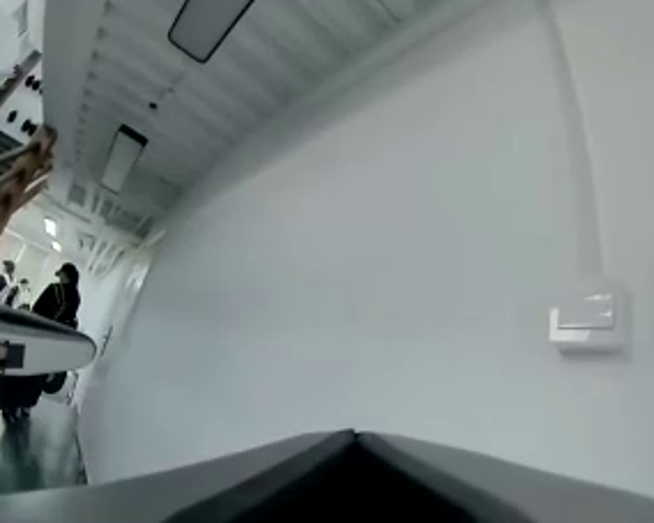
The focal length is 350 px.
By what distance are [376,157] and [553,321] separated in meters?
0.68

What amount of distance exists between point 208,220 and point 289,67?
3.198ft

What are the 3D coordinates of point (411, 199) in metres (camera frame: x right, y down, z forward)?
(0.184, -0.138, 0.742)

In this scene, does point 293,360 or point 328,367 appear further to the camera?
point 293,360

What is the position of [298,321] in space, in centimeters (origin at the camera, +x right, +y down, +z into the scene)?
(-7.4, 15.2, 87.4)

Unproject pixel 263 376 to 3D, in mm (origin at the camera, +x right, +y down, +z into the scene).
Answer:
(-169, 303, 889)

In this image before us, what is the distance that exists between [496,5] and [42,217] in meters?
6.75

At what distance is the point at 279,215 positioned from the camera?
1249 mm

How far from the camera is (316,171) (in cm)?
116.9

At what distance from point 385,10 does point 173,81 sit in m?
1.42

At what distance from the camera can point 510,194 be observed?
549 mm

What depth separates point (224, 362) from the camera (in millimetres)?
1089

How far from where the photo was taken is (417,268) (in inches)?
25.34

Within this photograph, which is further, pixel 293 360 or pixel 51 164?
pixel 51 164

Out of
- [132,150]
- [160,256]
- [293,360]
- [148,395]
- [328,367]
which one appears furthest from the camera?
[160,256]

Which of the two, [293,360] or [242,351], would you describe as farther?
[242,351]

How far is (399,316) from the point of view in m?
0.63

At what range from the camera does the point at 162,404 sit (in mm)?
1384

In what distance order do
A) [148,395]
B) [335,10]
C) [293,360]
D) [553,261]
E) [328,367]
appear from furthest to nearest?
[148,395]
[335,10]
[293,360]
[328,367]
[553,261]

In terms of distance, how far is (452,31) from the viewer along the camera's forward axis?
927mm

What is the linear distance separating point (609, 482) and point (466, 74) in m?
0.89

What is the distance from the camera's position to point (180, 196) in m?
3.23

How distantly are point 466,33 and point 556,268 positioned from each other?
80.4 cm
